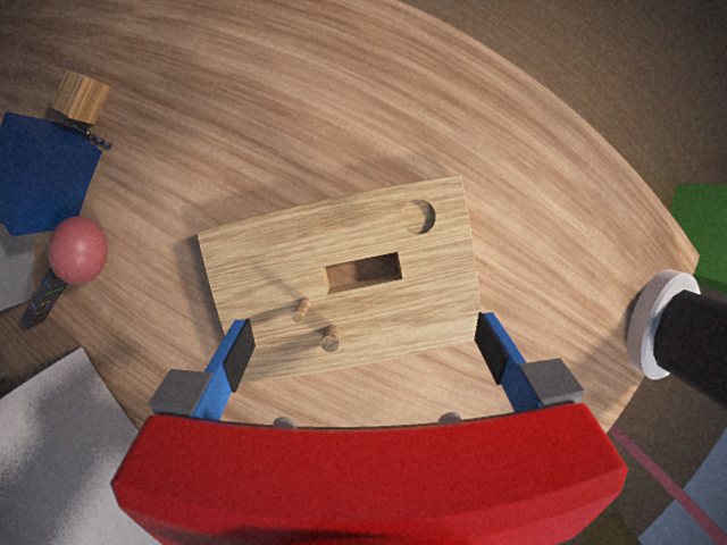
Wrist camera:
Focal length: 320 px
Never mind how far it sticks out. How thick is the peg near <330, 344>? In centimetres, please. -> 0.9
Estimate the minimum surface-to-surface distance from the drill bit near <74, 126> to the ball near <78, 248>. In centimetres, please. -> 4.7
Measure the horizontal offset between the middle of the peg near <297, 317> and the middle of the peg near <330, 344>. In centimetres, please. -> 2.1
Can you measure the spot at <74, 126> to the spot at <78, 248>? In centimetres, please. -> 10.0
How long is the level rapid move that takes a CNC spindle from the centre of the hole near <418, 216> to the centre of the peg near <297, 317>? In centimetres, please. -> 7.0
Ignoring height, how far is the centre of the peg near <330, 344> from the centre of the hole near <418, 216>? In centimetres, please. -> 7.3
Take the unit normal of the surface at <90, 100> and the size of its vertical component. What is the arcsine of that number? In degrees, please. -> 0
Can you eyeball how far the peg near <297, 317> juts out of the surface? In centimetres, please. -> 2.4
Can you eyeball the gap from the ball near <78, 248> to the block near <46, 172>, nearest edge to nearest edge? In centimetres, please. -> 0.8
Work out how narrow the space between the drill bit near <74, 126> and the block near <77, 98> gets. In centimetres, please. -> 0.6
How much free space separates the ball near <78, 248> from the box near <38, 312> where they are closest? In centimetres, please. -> 1.5
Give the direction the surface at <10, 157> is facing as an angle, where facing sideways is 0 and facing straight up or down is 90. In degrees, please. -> 90
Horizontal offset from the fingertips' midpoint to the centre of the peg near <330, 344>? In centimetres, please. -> 2.5
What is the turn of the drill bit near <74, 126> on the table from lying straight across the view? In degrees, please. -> 27
